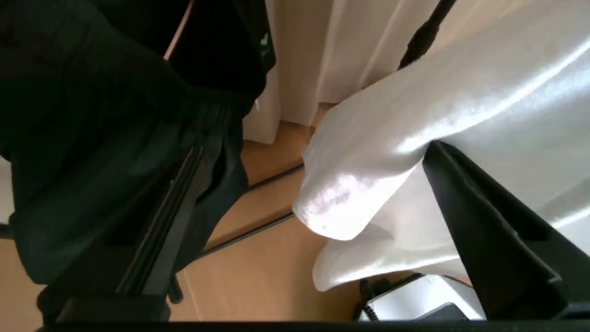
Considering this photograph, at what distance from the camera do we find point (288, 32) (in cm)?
75.1

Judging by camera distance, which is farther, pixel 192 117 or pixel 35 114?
pixel 192 117

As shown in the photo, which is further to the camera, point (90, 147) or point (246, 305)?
point (246, 305)

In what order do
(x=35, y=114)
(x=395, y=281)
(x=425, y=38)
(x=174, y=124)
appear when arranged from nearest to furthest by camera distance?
(x=35, y=114) < (x=174, y=124) < (x=425, y=38) < (x=395, y=281)

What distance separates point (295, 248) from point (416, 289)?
0.444 metres

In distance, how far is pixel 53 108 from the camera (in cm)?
16.5

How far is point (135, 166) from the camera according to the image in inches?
8.18

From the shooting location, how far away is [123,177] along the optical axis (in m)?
0.202

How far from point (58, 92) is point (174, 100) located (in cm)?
6.9

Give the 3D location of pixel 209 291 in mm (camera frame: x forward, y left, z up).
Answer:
(1099, 303, -470)

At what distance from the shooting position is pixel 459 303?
0.880 metres

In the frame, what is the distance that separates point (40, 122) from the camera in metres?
0.161

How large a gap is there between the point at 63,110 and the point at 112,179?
0.165 feet

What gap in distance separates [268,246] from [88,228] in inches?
39.39

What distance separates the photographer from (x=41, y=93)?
0.517 ft

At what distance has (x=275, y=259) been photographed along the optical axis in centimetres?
113.4

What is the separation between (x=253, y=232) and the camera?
3.784 ft

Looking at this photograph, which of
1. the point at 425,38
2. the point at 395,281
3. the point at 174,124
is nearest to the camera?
the point at 174,124

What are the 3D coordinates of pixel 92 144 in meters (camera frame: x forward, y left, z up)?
(0.193, 0.130, 0.014)

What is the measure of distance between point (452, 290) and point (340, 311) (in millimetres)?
381

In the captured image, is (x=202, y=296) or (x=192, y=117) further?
(x=202, y=296)

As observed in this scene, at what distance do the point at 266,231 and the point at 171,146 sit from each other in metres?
0.982

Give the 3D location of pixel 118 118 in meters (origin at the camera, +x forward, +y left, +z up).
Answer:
(0.203, 0.118, 0.032)
